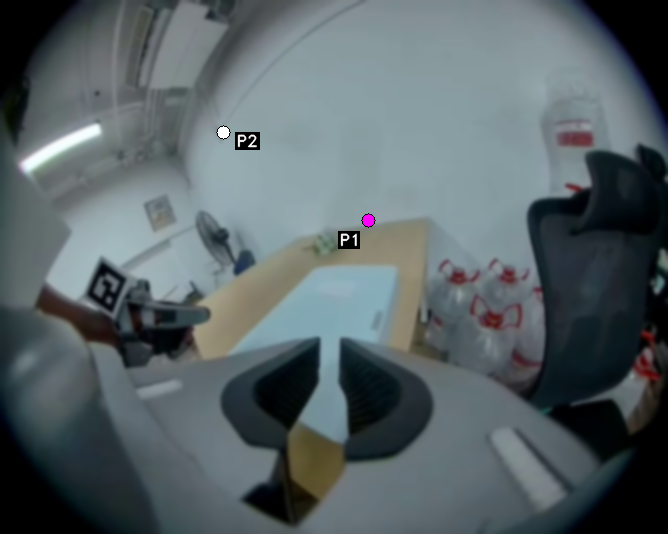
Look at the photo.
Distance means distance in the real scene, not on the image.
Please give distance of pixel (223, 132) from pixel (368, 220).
1.706 m.

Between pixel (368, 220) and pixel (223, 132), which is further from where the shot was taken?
Pixel (223, 132).

